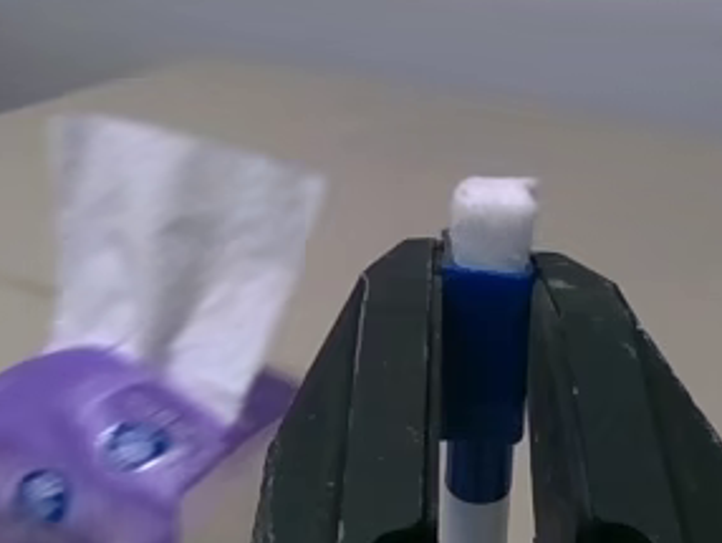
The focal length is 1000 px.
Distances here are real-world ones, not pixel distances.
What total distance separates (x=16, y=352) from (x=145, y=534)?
242 millimetres

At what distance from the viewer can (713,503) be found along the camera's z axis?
85 mm

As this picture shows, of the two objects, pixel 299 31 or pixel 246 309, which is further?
pixel 299 31

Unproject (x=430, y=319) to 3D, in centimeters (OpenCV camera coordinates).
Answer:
(0.8, 0.5, 11.2)

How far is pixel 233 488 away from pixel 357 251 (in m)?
0.346

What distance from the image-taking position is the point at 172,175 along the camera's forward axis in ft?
1.273

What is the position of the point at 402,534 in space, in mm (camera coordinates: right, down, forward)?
(3, 21, 84)

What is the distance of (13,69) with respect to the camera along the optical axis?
199.9cm

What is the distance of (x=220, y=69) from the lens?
1.239m

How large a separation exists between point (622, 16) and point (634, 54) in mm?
57

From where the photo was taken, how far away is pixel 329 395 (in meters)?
0.101

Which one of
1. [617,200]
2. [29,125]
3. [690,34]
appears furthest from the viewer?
[690,34]

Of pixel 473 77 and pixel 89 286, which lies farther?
pixel 473 77

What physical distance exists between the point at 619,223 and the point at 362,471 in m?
0.734

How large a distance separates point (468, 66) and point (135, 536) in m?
1.257

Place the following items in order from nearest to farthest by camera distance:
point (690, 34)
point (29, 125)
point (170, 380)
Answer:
1. point (170, 380)
2. point (29, 125)
3. point (690, 34)

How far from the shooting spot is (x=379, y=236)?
0.744 meters

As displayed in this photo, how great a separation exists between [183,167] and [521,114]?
752 mm

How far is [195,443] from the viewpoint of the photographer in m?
0.374

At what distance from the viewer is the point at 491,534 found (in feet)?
0.488

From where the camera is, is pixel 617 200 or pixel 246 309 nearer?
pixel 246 309

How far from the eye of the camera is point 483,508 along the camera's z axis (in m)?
0.146

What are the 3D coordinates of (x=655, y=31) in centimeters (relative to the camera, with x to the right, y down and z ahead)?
(41.2, -33.7, 137.1)
